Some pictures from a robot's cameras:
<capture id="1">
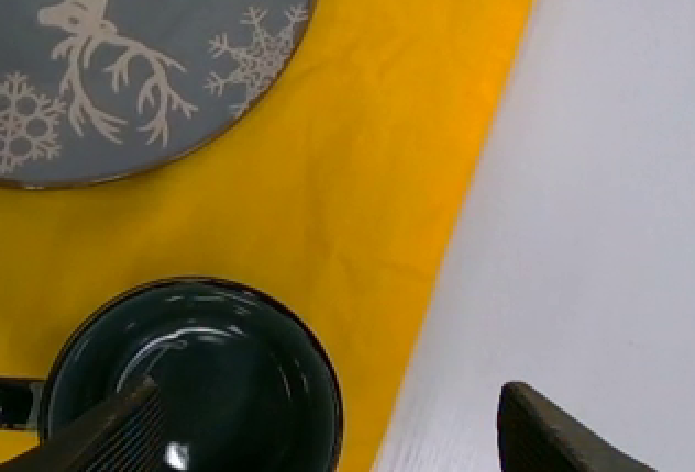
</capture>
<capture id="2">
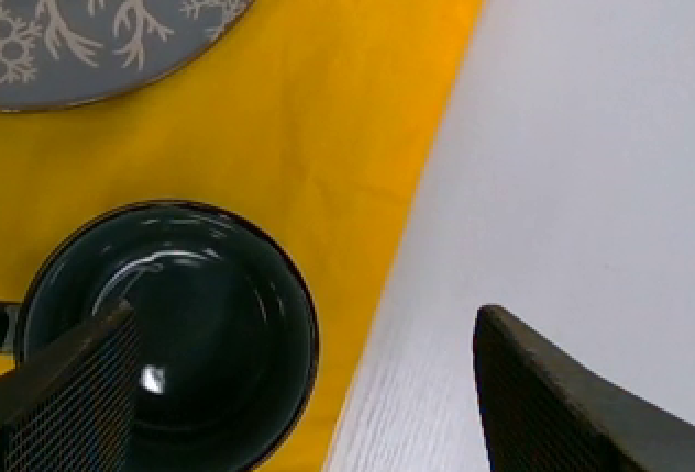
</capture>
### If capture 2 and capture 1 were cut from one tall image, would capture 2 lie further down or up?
Down

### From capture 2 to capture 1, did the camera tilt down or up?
Up

